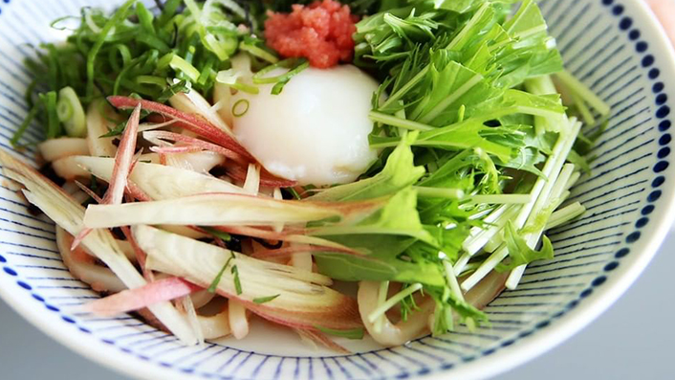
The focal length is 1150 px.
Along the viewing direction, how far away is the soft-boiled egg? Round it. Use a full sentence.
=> The distance from the camera to the soft-boiled egg is 14 inches.
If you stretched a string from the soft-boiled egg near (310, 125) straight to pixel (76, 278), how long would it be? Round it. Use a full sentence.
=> As the crow flies, the soft-boiled egg near (310, 125) to pixel (76, 278) is 3 inches.
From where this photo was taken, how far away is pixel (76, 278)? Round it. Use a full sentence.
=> From the lens, pixel (76, 278) is about 14 inches away.
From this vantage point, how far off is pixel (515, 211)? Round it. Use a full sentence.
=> The camera is separated from pixel (515, 211) by 14 inches.
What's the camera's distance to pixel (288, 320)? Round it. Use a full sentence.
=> Along the camera's viewing axis, pixel (288, 320) is 13 inches out.
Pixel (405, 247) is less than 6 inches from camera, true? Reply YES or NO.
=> NO.
